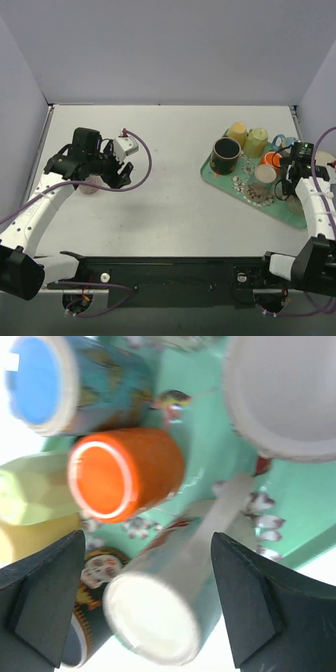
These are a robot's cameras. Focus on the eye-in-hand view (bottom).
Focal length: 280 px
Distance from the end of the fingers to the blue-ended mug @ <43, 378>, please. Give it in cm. 14.9 cm
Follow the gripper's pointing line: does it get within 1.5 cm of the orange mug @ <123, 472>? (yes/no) no
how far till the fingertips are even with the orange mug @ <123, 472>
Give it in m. 0.084 m
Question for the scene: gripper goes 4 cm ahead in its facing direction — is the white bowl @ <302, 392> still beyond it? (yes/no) no
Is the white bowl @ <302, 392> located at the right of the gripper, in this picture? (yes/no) yes
